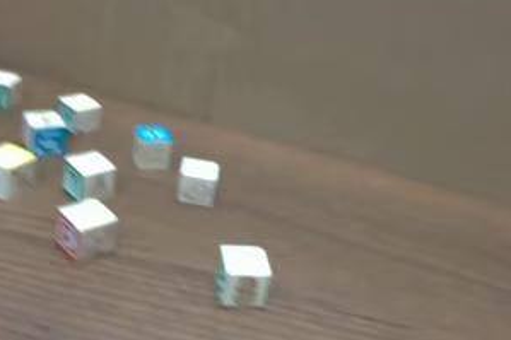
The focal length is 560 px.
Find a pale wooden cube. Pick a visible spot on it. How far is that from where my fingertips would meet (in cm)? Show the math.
Where the fingertips would meet: pixel (261, 330), depth ≈ 9.5 cm
Pale wooden cube: pixel (7, 163), depth ≈ 42.9 cm
Ahead = object depth - fingertip depth = 42.9 - 9.5 = 33.4 cm
Right of the fingertips ≈ -19.8 cm
Down from the fingertips ≈ -0.7 cm
Total distance = sqrt(ahead^2 + right^2 + down^2) = sqrt(33.4^2 + (-19.8)^2 + (-0.7)^2) = 38.8 cm
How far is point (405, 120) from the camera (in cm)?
61.0
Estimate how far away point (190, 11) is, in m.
0.624
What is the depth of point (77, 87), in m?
0.676
